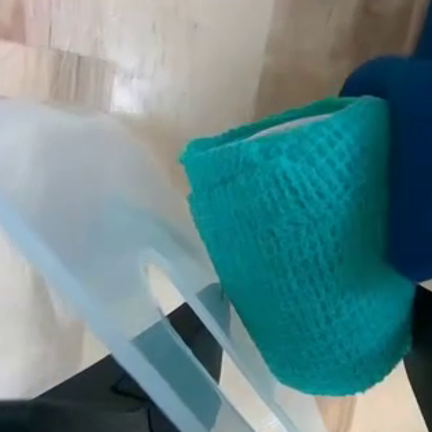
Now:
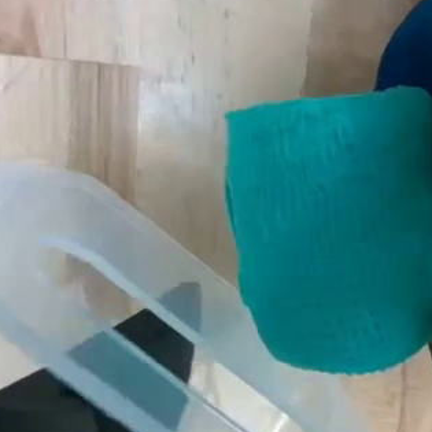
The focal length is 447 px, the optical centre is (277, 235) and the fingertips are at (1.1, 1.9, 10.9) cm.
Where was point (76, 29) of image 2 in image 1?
[60, 23]
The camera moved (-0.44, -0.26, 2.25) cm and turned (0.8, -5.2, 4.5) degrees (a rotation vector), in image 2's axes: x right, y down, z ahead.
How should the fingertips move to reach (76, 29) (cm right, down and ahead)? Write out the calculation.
In image 1: (60, 23)
Lens distortion: small
With the camera's turn undone = (60, 23) rotated by (-0.8, 5.2, -4.5) degrees = (95, 54)
Parallax in y = 54 - 29 = 25 px
Pixels from centre = 54 - 235 = -181 px
Depth = (focal length × move down - pixels from centre × move ahead) / parallax = (447 × (-0.26) - (-181) × 2.25) / 25 = (-116.22 - (-407.25)) / 25 = 291.03 / 25 = 11.6 cm
Right of the camera = (x - centre x) × depth / focal length = (76 - 277) × 11.6 / 447 = -5.2 cm
Down from the camera = (y - centre y) × depth / focal length = (29 - 235) × 11.6 / 447 = -5.3 cm
From the fingertips = (right, down, depth) - fingertips = (-5.2, -5.3, 11.6) - (1.1, 1.9, 10.9) = (-6.3, -7.2, 0.7) cm
Is that point where the fingertips would close? no
